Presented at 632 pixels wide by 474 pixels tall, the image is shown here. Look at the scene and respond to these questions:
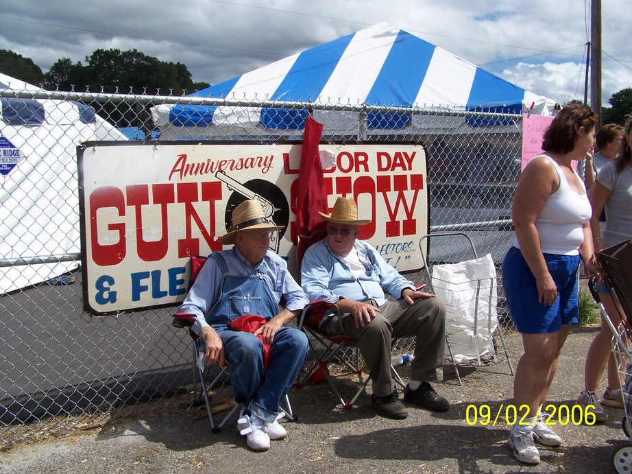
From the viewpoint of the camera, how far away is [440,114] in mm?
4555

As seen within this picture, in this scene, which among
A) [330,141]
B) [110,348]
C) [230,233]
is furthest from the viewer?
[110,348]

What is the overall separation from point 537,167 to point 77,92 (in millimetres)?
2555

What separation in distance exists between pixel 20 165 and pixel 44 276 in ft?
4.77

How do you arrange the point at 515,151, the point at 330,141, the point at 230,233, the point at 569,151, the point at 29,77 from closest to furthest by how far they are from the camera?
the point at 569,151 < the point at 230,233 < the point at 330,141 < the point at 515,151 < the point at 29,77

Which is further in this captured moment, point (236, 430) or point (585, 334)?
point (585, 334)

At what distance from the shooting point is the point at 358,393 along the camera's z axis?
351 centimetres

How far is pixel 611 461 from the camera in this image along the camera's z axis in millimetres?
2752

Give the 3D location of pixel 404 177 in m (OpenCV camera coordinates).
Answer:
(0.71, -0.47, 4.36)

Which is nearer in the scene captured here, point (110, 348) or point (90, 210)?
point (90, 210)

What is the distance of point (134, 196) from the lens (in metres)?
3.33

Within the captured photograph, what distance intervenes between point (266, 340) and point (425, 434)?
42.7 inches

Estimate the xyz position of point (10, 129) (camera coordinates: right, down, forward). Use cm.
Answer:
(-386, -135, 692)

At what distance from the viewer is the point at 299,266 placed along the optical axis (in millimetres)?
3934

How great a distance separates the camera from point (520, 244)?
2.74m

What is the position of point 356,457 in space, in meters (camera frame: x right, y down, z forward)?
(0.22, 1.19, 2.96)

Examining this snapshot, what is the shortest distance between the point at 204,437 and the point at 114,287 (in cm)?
104

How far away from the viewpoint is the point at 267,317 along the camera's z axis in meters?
3.40

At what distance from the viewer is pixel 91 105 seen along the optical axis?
3670mm

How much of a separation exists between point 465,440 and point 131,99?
9.21ft

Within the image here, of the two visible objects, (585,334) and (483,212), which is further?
(483,212)

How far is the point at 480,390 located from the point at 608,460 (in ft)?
3.35

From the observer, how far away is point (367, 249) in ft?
12.9
